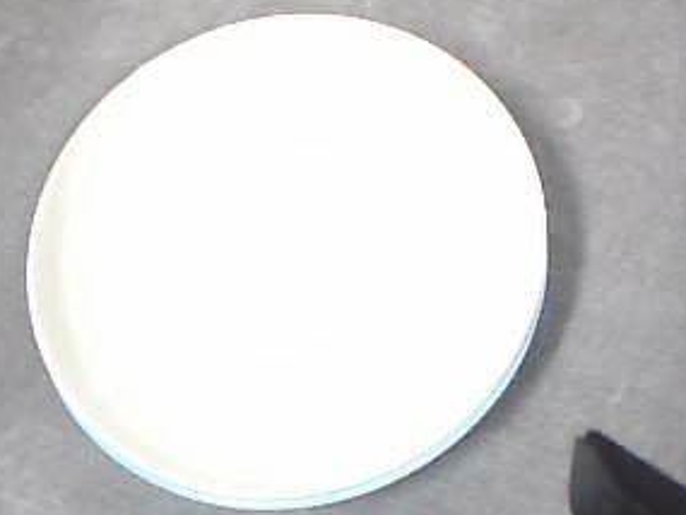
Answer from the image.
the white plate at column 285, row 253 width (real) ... 208mm
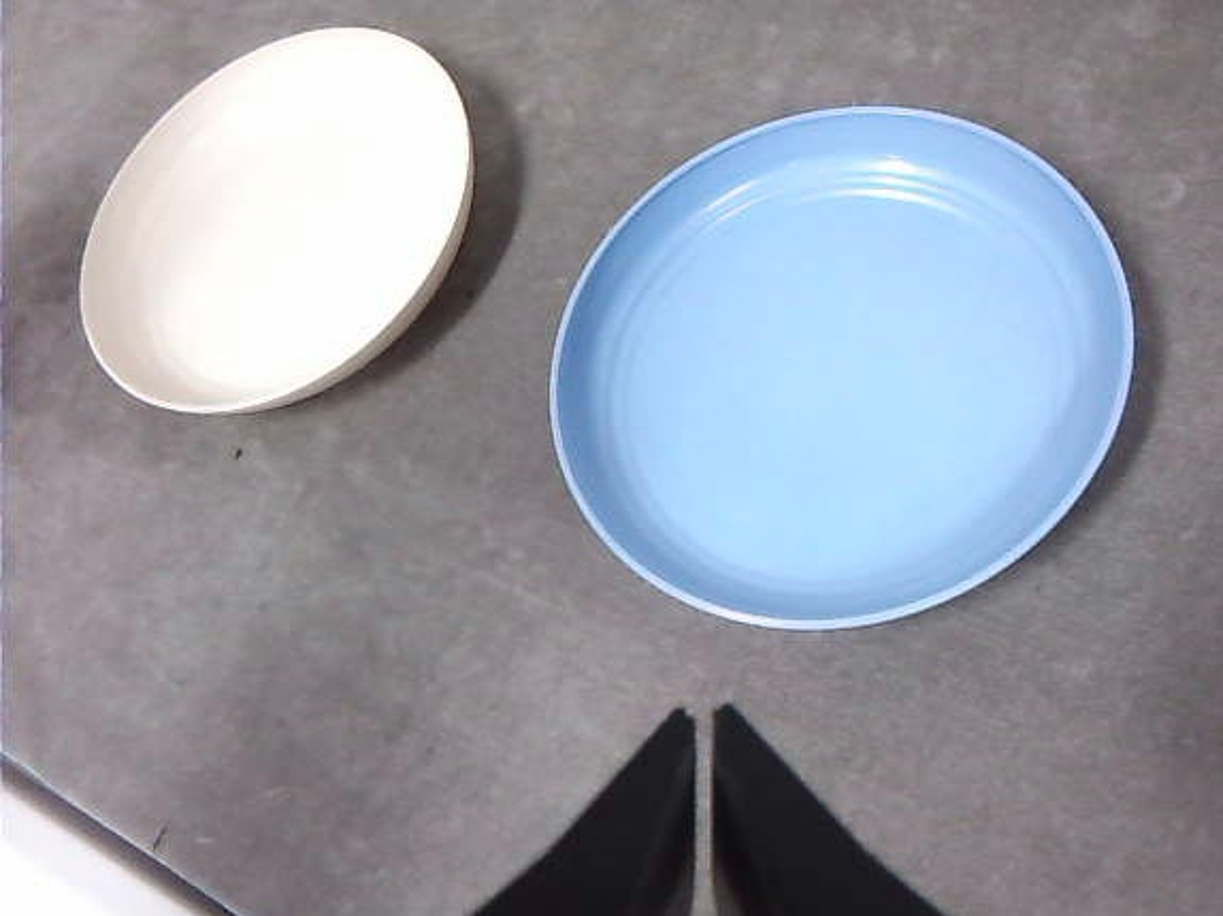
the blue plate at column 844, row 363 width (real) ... 199mm
